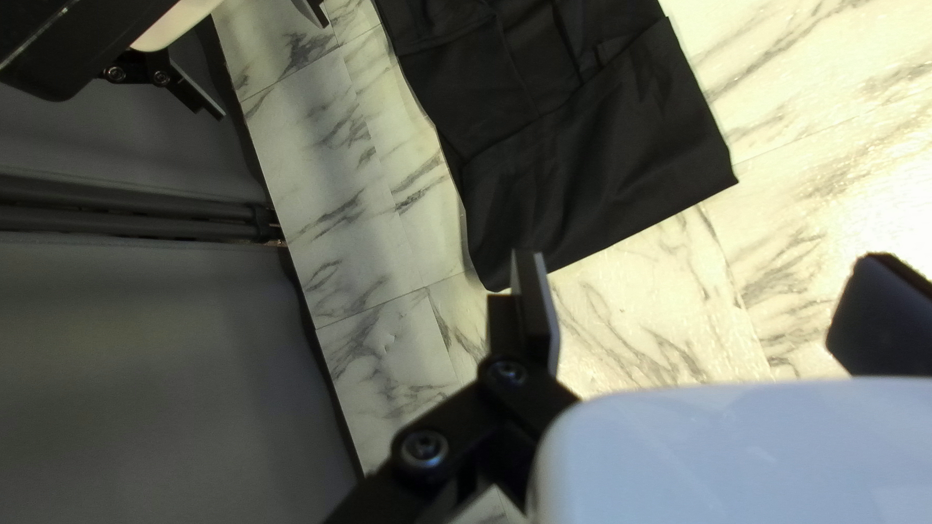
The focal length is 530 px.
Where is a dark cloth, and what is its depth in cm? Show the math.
Location: (555, 86)
Opposite edges: (441, 143), (682, 54)
Size in pixels = sqrt((682 - 441)^2 + (143 - 54)^2) = 257 px
Actual size: about 25.9 cm
Distance = focal length * actual size / size in pixels = 530 * 25.9 / 257 = 53.4 cm
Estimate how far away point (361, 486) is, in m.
0.089
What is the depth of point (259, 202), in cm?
66.0
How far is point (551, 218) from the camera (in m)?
0.532
